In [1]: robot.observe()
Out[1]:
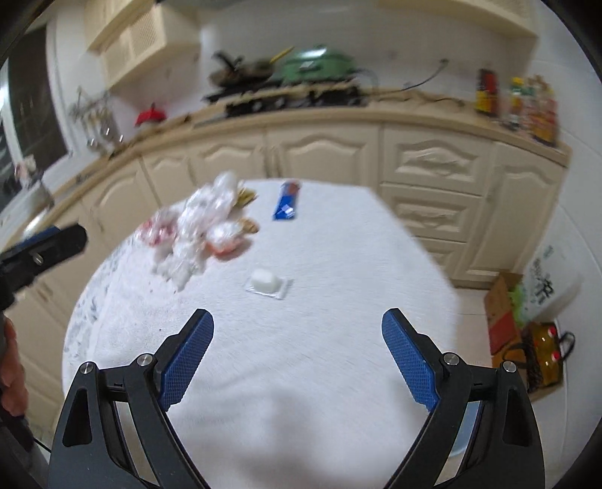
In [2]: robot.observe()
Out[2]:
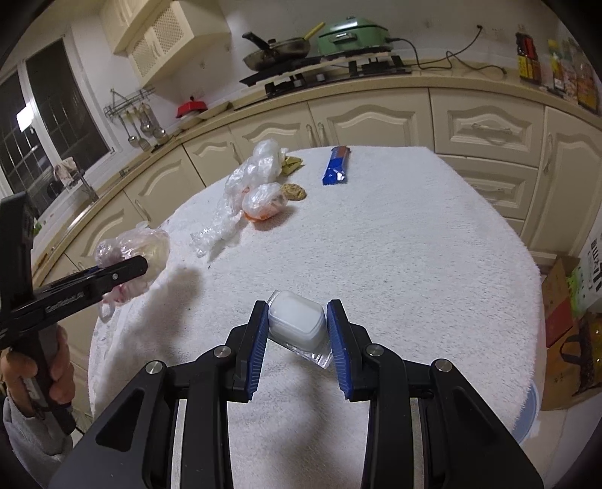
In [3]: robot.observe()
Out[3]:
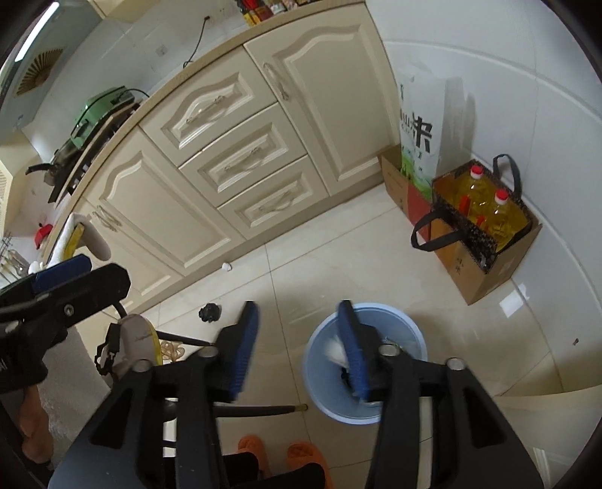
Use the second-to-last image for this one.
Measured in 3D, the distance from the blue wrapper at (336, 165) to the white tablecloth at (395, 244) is 6in.
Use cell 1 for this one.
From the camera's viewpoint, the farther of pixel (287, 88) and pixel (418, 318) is pixel (287, 88).
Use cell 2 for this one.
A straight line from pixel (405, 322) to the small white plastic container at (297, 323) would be 3in long.
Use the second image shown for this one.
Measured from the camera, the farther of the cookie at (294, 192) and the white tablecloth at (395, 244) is the cookie.
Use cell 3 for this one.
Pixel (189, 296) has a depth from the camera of 43in.
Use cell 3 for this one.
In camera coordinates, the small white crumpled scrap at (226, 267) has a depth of 42in.
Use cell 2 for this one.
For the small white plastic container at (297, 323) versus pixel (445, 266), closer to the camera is the small white plastic container at (297, 323).
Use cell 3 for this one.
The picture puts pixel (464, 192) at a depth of 19in.
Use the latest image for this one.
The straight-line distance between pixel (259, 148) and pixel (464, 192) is 25in.
